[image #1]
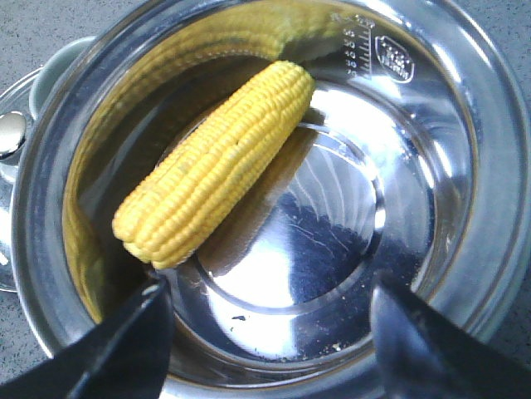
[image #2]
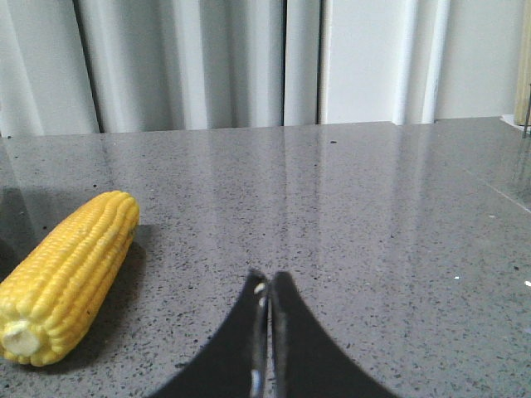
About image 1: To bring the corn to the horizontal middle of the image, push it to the right.
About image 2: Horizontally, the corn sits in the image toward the left.
